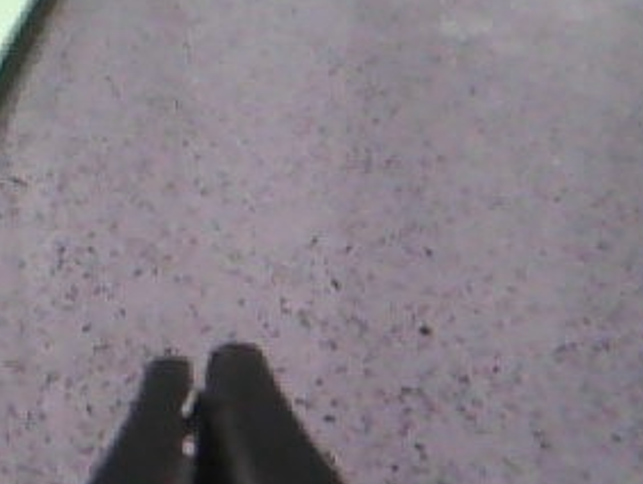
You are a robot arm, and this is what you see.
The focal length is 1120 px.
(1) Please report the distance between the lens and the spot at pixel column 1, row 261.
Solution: 28.6 cm
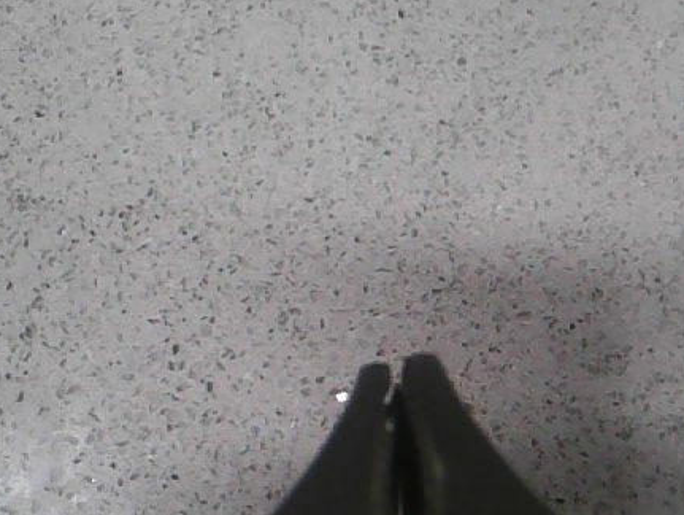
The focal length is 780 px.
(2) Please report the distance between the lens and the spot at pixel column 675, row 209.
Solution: 25.4 cm
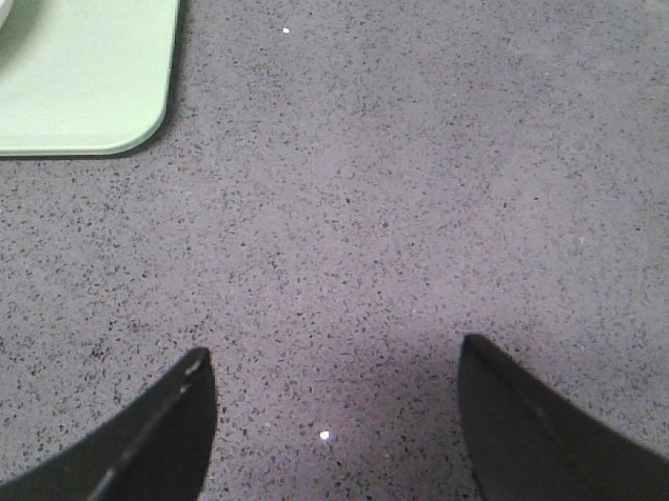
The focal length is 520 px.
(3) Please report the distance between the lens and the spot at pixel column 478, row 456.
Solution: 10.5 cm
